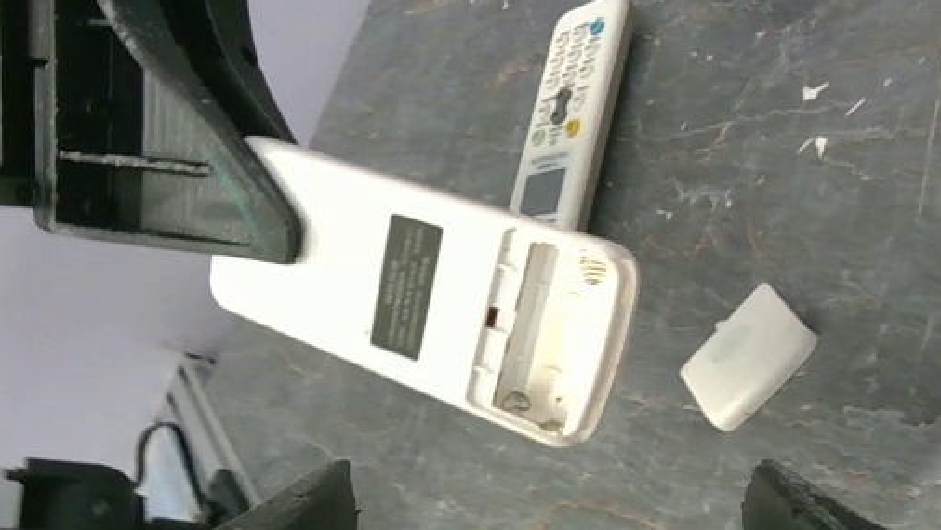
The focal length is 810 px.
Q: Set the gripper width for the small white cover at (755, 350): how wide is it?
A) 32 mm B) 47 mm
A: B
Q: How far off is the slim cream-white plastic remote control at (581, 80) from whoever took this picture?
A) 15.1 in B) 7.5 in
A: A
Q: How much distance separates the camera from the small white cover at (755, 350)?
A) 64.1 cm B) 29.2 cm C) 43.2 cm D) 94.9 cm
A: B
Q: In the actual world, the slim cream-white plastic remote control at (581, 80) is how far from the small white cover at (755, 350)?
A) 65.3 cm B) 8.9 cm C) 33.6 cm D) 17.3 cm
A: D
